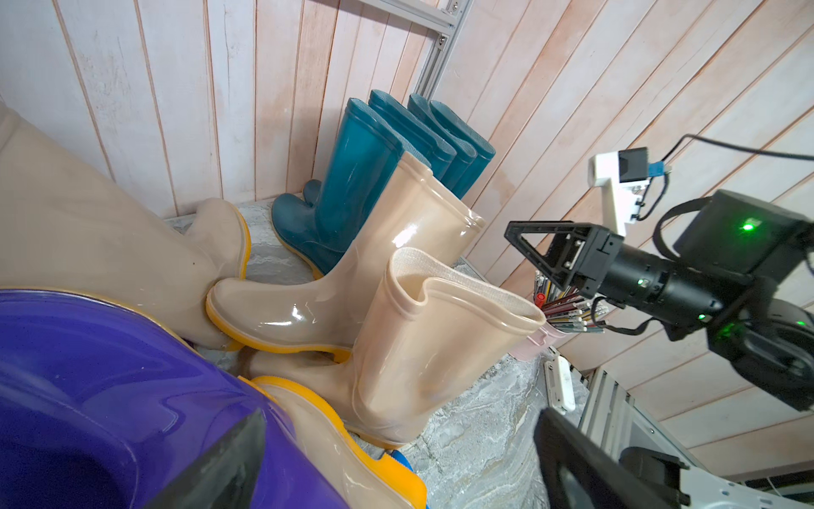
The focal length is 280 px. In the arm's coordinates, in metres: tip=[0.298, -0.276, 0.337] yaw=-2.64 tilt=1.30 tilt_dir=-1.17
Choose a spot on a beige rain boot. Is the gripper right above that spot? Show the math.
Beige rain boot: pixel (284, 319)
Spot straight below the gripper: (327, 497)
Error right in the image ≈ -0.065 m
Error up in the image ≈ 0.154 m
Image right, in the arm's axes = (cos(yaw), sin(yaw)) = (cos(-2.64), sin(-2.64)) = (-0.877, -0.481)
Image up, in the arm's axes = (-sin(yaw), cos(yaw)) = (0.481, -0.877)
Move = error right * image right + error up * image up = -0.065 * (-0.877, -0.481) + 0.154 * (0.481, -0.877) = (0.131, -0.104) m
Target = tip + move = (0.298, -0.276) + (0.131, -0.104) = (0.429, -0.380) m
Length of the move = sqrt(0.131^2 + (-0.104)^2) = 0.167 m
Lined up (within 0.02 m)? 0.167 >= 0.02, so no
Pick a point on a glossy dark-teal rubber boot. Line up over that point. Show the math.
Glossy dark-teal rubber boot: pixel (318, 230)
Spot straight below the gripper: (327, 497)
Error right in the image ≈ -0.062 m
Error up in the image ≈ 0.345 m
Image right, in the arm's axes = (cos(yaw), sin(yaw)) = (cos(-2.64), sin(-2.64)) = (-0.877, -0.481)
Image up, in the arm's axes = (-sin(yaw), cos(yaw)) = (0.481, -0.877)
Move = error right * image right + error up * image up = -0.062 * (-0.877, -0.481) + 0.345 * (0.481, -0.877) = (0.220, -0.273) m
Target = tip + move = (0.298, -0.276) + (0.220, -0.273) = (0.518, -0.549) m
Length of the move = sqrt(0.220^2 + (-0.273)^2) = 0.351 m
Lined up already (within 0.02 m)? 0.351 >= 0.02, so no
